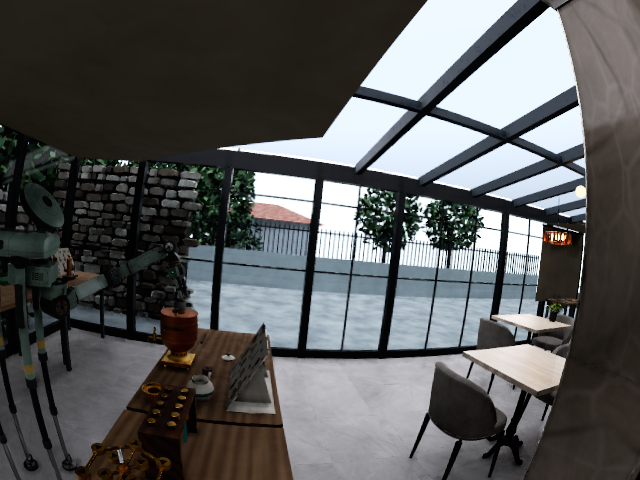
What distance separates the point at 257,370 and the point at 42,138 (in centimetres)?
291.1

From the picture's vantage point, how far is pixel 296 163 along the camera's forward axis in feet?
11.47

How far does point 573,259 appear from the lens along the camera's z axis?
4.52m

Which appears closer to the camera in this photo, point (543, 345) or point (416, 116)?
point (416, 116)

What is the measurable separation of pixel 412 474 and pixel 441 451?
0.38 meters

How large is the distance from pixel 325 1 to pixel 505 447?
285.9cm

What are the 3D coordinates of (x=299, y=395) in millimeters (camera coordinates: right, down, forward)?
(-187, 1419, 2624)

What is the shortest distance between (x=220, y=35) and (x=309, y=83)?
0.46m

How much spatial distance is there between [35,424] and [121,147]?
96.68 inches

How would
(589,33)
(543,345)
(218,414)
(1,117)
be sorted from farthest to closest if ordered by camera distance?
(543,345) > (1,117) > (218,414) > (589,33)

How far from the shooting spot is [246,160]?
338.2 centimetres

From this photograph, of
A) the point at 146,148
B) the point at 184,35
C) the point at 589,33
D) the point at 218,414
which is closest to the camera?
the point at 589,33

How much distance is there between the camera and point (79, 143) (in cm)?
228.0

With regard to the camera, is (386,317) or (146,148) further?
(386,317)

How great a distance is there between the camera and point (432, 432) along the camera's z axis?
2070 mm

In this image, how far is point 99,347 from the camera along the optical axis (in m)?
2.72

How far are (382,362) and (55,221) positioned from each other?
11.937 ft

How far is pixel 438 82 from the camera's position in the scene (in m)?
1.86

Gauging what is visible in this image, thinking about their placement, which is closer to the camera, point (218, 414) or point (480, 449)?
point (218, 414)

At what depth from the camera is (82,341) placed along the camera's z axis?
2.72 metres

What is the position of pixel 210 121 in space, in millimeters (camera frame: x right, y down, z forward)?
(-690, -747, 1803)

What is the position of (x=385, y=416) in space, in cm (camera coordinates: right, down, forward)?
(55.6, 149.9, 234.0)

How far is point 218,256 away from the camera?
336.1cm
